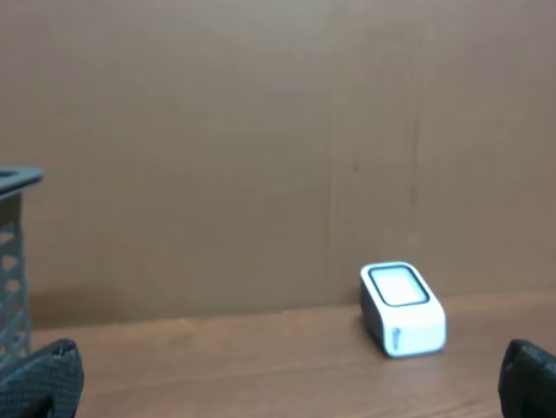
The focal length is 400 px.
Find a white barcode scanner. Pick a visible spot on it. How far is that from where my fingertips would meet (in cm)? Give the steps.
Where the fingertips would meet: pixel (280, 362), depth ≈ 9.5 cm
White barcode scanner: pixel (403, 312), depth ≈ 52.9 cm
Ahead = object depth − fingertip depth = 52.9 − 9.5 = 43.4 cm
Right of the fingertips ≈ 15.8 cm
Down from the fingertips ≈ 8.8 cm
Total distance = √(ahead² + right² + down²) = √(43.4² + 15.8² + 8.8²) = 47.0 cm
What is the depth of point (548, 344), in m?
0.555
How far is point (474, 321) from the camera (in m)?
0.622
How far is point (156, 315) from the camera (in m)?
0.659
